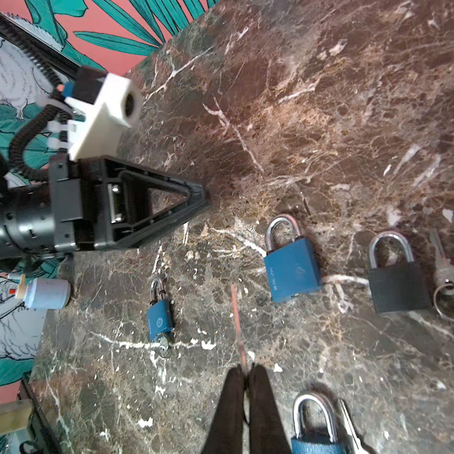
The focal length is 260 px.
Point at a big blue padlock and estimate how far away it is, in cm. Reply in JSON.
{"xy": [293, 270], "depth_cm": 20.7}
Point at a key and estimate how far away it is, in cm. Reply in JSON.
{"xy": [448, 274], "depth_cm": 15.4}
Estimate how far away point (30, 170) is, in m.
0.21
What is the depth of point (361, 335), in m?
0.18
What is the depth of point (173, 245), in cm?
34.5
